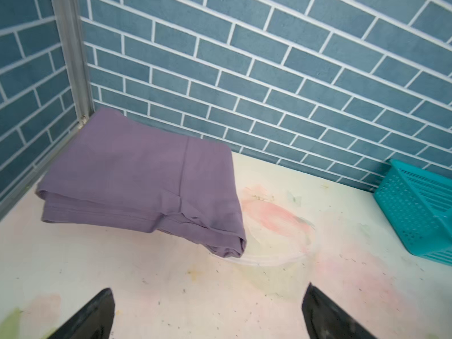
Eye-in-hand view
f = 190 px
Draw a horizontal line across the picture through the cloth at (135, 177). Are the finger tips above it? No.
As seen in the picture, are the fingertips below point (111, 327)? No.
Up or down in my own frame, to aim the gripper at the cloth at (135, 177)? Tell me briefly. Go down.
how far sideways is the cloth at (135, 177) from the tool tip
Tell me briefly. 13.1 cm to the left, approximately.
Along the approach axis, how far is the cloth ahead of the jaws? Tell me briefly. 24.1 cm.
